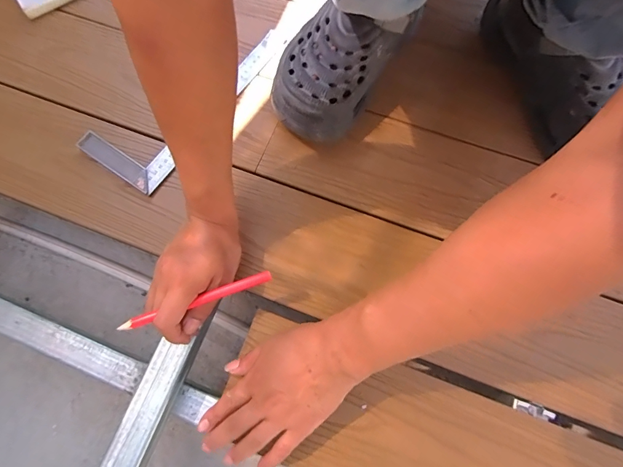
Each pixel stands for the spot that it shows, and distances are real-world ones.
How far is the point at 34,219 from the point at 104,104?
24.9 cm

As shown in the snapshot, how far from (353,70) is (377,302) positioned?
293 mm

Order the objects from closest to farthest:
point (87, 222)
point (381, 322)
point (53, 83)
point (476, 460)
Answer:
1. point (381, 322)
2. point (476, 460)
3. point (87, 222)
4. point (53, 83)

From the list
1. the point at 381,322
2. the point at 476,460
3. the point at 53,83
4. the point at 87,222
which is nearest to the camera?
the point at 381,322

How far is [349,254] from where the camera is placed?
46.6 cm

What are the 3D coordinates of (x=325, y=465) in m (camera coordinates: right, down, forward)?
(0.014, 0.237, 0.396)

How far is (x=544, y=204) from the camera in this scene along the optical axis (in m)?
0.226

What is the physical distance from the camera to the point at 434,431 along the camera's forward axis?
16.19 inches

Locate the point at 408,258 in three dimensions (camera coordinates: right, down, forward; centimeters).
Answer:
(11.6, 3.0, 47.0)

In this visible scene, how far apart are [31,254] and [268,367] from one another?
47.3 centimetres

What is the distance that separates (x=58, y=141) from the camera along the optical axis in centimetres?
49.2

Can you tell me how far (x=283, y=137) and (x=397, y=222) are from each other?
0.184m

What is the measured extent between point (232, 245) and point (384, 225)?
0.190m

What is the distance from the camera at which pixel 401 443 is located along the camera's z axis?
1.338 ft

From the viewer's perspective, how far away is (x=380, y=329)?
0.304 metres

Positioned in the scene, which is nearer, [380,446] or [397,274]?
[380,446]

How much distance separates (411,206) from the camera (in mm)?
490

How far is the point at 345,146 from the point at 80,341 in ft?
1.383

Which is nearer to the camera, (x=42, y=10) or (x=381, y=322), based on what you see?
(x=381, y=322)

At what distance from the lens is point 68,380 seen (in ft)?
1.772

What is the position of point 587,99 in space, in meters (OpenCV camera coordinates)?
(0.314, -0.154, 0.459)

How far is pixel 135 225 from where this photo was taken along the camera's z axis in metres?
0.470

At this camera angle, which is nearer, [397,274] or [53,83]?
[397,274]
